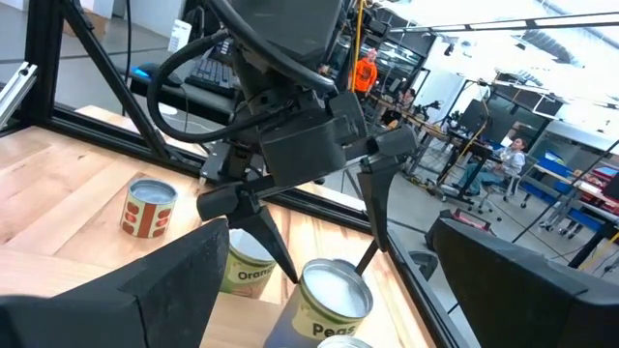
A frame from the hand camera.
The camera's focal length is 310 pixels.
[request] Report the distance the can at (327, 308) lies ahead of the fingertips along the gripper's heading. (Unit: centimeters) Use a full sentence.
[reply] Moving straight along its axis, the tool tip reaches the level of the can at (327, 308) after 9.9 centimeters.
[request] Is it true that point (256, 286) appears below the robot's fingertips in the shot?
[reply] Yes.
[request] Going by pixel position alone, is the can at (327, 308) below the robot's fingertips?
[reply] Yes.
